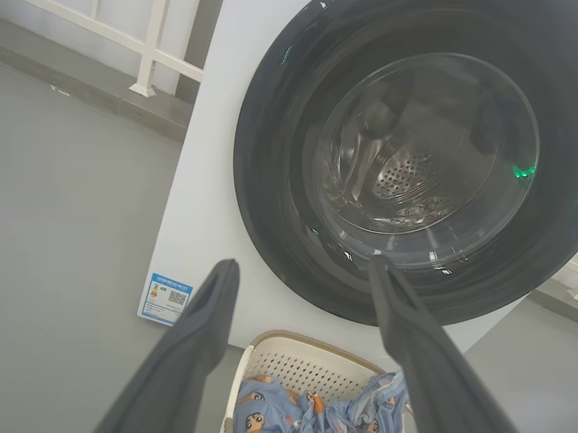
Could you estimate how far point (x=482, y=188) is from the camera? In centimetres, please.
44.6 cm
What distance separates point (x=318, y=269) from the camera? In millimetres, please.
477 mm
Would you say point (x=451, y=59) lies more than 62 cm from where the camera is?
no
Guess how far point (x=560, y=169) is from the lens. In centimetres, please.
37.1 cm
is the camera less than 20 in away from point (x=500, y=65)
yes
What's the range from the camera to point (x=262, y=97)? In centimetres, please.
35.7 cm
